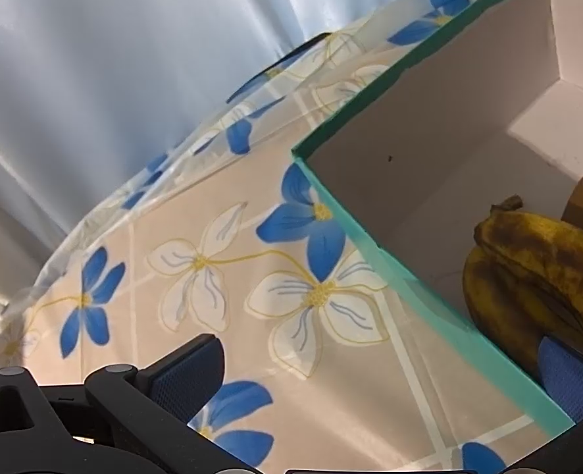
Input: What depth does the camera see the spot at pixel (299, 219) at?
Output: 0.367 m
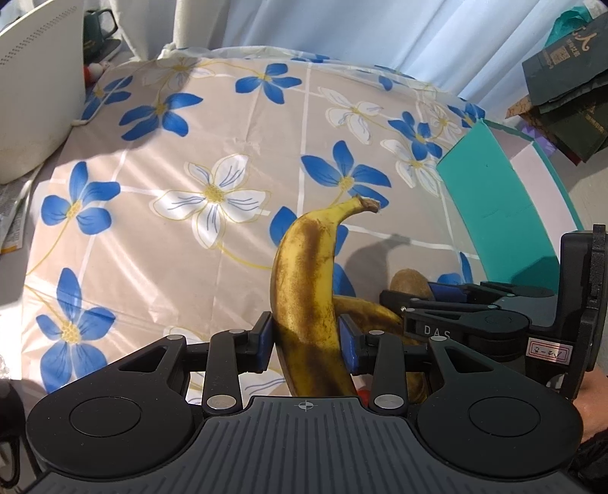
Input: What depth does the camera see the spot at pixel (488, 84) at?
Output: 0.513 m
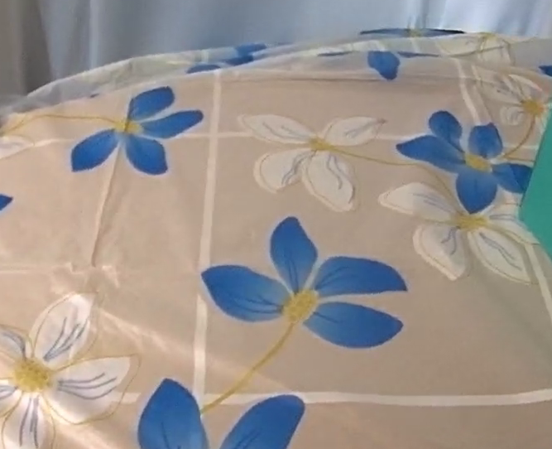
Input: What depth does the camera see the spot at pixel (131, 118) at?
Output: 0.461 m
